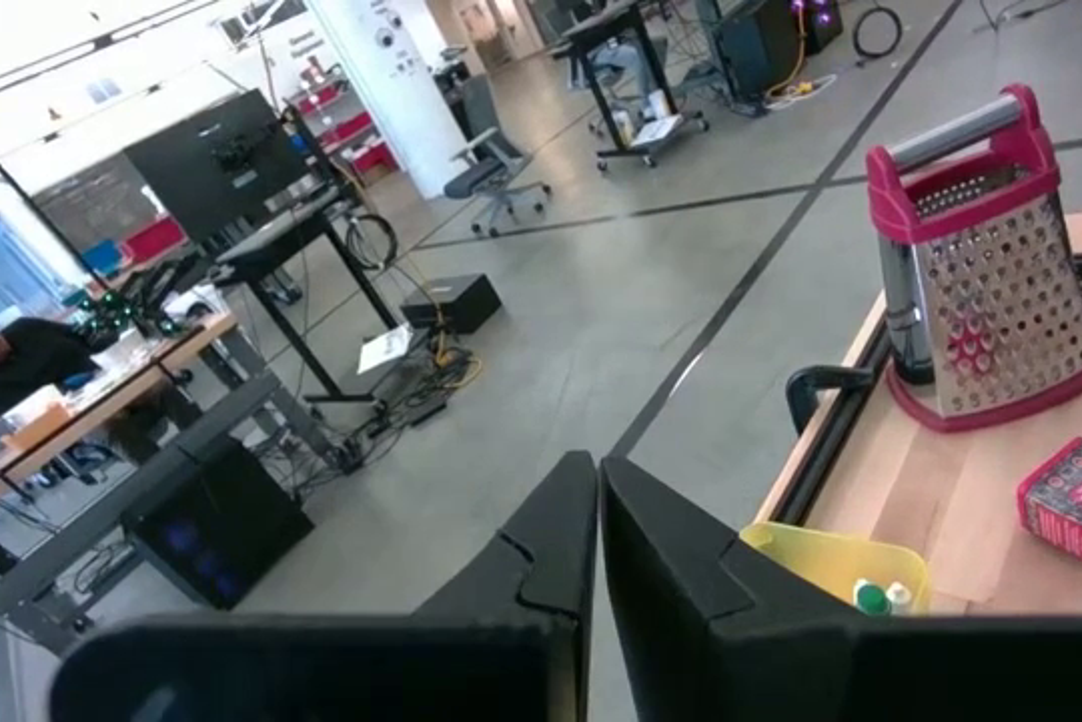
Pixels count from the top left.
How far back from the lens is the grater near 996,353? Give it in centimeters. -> 51.1
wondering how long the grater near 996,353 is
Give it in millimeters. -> 244
